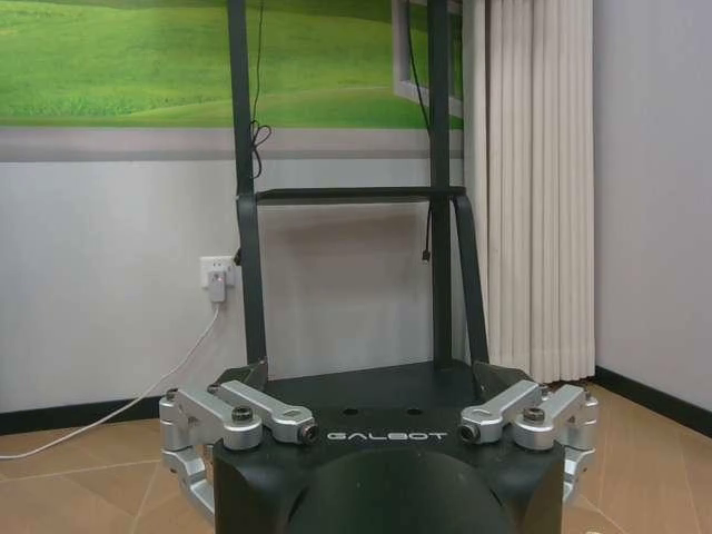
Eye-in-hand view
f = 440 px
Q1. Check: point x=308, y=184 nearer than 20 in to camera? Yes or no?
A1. No

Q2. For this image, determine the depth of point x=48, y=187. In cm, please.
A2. 107.9 cm

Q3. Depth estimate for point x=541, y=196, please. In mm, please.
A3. 1220 mm

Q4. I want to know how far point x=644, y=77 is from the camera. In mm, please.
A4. 1107 mm

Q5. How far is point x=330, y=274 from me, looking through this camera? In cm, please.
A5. 126.2 cm

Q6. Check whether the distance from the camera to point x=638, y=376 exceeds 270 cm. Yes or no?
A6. No

